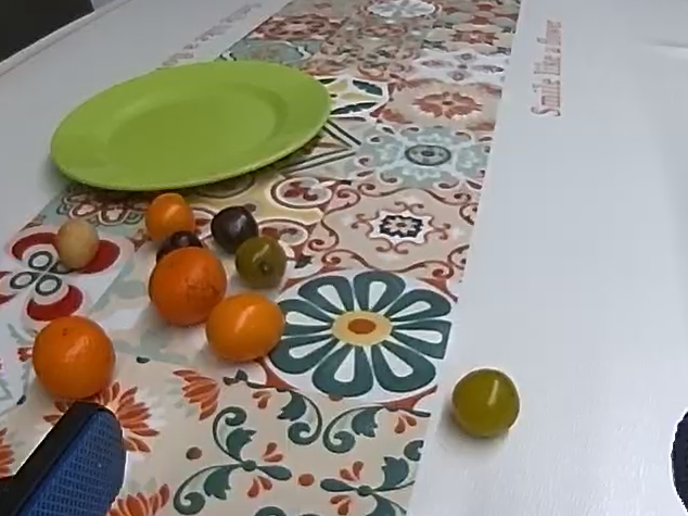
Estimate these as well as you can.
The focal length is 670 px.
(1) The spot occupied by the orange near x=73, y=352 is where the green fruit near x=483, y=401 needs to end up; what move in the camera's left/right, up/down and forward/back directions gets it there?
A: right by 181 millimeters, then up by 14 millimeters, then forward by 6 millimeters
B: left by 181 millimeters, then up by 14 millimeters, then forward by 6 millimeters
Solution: B
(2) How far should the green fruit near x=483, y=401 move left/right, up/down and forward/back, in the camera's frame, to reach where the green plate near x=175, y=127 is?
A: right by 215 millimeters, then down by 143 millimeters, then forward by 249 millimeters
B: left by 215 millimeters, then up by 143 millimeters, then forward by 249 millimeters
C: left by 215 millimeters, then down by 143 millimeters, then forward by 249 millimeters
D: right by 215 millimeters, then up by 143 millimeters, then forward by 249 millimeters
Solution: B
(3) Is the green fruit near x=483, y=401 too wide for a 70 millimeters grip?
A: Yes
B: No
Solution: B
